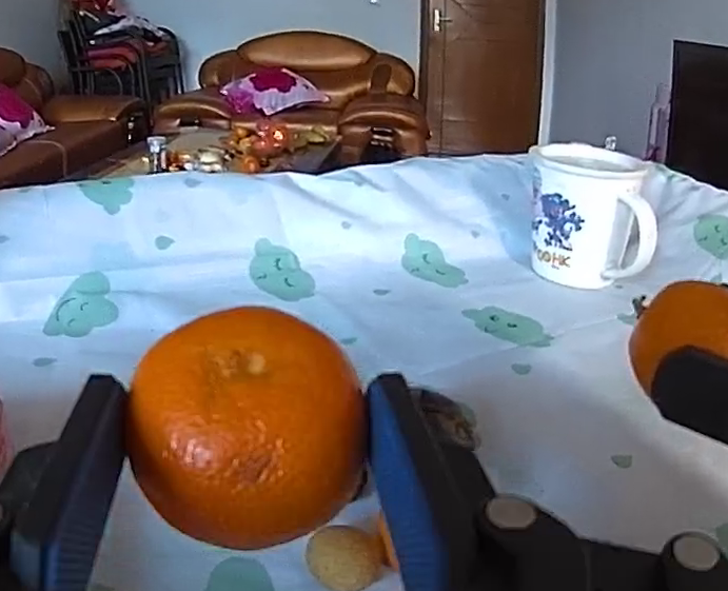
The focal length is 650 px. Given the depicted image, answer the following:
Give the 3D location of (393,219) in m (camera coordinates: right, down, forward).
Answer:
(0.024, -0.061, 0.524)

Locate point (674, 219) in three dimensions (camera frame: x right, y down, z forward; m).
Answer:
(0.291, -0.062, 0.546)

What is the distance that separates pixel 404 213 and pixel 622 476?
305 mm

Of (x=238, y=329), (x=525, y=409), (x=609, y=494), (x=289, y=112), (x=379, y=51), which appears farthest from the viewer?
(x=379, y=51)

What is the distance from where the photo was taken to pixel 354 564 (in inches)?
8.36

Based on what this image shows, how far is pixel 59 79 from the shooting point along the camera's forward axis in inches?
155.27

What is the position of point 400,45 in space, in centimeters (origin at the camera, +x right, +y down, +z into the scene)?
(29.0, -167.9, 415.7)

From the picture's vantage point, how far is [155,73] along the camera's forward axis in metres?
3.868

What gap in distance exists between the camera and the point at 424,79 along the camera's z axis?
426.7cm

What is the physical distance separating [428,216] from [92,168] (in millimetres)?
2722

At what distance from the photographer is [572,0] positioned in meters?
3.693

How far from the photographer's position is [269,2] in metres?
4.042

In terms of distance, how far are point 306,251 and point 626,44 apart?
311.7cm

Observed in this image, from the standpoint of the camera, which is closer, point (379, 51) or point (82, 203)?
point (82, 203)

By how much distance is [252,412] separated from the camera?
0.105 metres

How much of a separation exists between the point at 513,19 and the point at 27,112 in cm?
319.5

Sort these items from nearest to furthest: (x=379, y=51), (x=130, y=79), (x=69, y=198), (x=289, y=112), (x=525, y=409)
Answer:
(x=525, y=409) < (x=69, y=198) < (x=289, y=112) < (x=130, y=79) < (x=379, y=51)

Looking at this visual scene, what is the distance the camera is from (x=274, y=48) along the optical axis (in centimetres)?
382.0

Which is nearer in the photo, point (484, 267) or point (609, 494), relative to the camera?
point (609, 494)

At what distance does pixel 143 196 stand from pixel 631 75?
3111 millimetres

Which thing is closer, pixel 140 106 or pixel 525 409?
pixel 525 409

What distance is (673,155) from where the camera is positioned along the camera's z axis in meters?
1.967

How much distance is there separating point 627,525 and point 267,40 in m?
4.045
